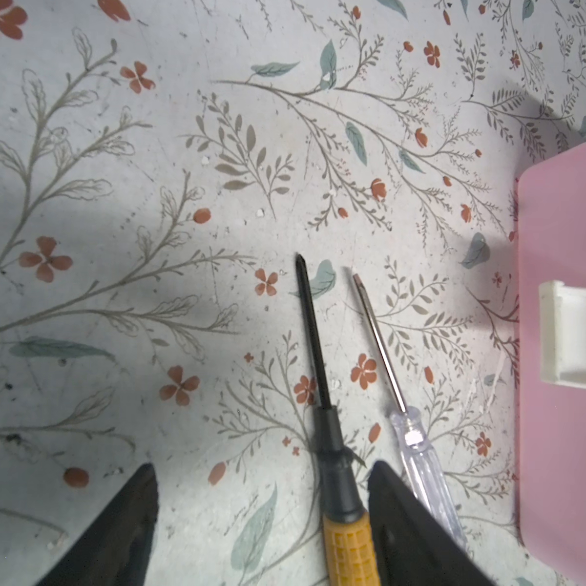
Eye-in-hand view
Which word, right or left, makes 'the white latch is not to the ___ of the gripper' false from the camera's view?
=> Right
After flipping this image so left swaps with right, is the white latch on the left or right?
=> Left
